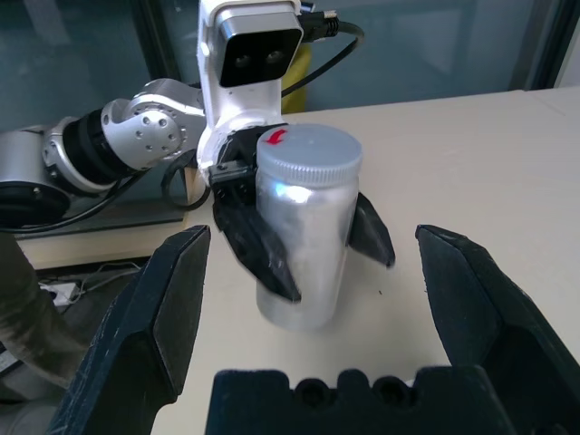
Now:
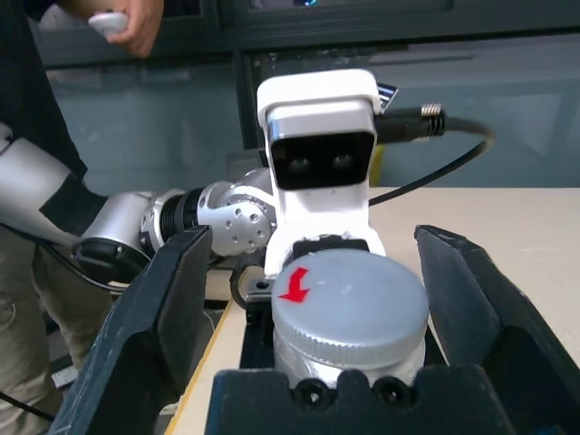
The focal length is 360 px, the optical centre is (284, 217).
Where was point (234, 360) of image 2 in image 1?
hidden
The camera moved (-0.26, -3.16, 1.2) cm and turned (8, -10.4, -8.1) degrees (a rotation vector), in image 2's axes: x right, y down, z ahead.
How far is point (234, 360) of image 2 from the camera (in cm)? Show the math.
Match in image 1: hidden, so can't triangulate
Depth by eye ≈ 31.6 cm
